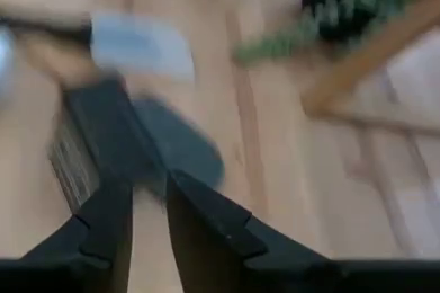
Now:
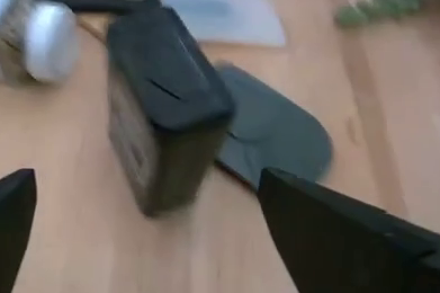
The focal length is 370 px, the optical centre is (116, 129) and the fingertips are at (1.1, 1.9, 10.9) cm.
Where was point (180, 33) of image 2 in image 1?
[125, 104]
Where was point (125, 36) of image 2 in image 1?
[81, 99]
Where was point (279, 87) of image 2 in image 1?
[188, 114]
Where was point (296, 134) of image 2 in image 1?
[199, 158]
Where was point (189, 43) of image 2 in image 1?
[133, 110]
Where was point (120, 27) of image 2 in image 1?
[79, 92]
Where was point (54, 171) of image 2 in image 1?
out of view
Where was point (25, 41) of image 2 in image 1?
out of view
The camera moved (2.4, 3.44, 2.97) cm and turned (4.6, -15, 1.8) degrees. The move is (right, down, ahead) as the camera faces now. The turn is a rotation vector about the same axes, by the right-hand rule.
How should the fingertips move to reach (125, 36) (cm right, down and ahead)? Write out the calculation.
Same point in image 1: (81, 99)
Lens distortion: small
Without the rotation = (81, 99) rotated by (-4.6, 15, -1.8) degrees = (178, 128)
Disparity in y = 128 - 36 = 92 px
Pixels from centre = 128 - 129 = -1 px
Depth = (focal length * move down - pixels from centre * move ahead) / disparity = (370 * 3.44 - (-1) * 2.97) / 92 = (1272.8 - (-2.97)) / 92 = 1275.77 / 92 = 13.9 cm
Right of the camera = (x - centre x) * depth / focal length = (125 - 116) * 13.9 / 370 = 0.3 cm
Down from the camera = (y - centre y) * depth / focal length = (36 - 129) * 13.9 / 370 = -3.5 cm
From the fingertips = (right, down, depth) - fingertips = (0.3, -3.5, 13.9) - (1.1, 1.9, 10.9) = (-0.8, -5.4, 3.0) cm
Between the fingers? no
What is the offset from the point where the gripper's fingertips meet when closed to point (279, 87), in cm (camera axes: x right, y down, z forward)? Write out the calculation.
Same point in image 1: (188, 114)
Lens distortion: small
Without the rotation = (188, 114) rotated by (-4.6, 15, -1.8) degrees = (296, 140)
Disparity in y = 140 - 87 = 53 px
Pixels from centre = 140 - 129 = 11 px
Depth = (focal length * move down - pixels from centre * move ahead) / disparity = (370 * 3.44 - 11 * 2.97) / 53 = (1272.8 - 32.67) / 53 = 1240.13 / 53 = 23.4 cm
Right of the camera = (x - centre x) * depth / focal length = (279 - 116) * 23.4 / 370 = 10.3 cm
Down from the camera = (y - centre y) * depth / focal length = (87 - 129) * 23.4 / 370 = -2.7 cm
From the fingertips = (right, down, depth) - fingertips = (10.3, -2.7, 23.4) - (1.1, 1.9, 10.9) = (9.2, -4.6, 12.5) cm
Between the fingers? no
